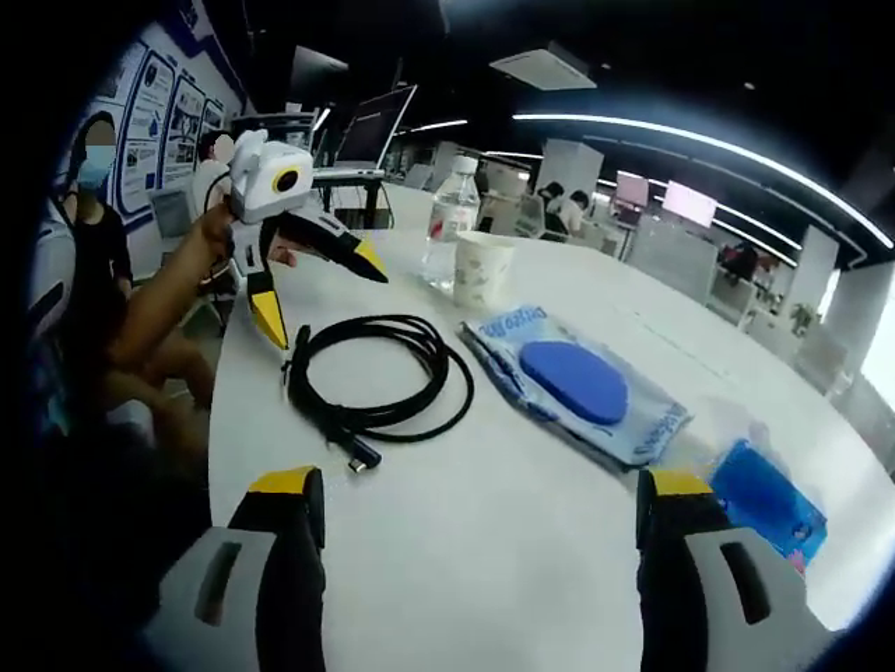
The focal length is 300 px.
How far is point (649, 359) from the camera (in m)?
0.340
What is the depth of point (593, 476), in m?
0.171
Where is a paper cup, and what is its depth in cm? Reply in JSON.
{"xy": [483, 252], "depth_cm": 31.1}
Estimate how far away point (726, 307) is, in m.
1.988
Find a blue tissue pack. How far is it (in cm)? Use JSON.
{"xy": [574, 385], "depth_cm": 23.4}
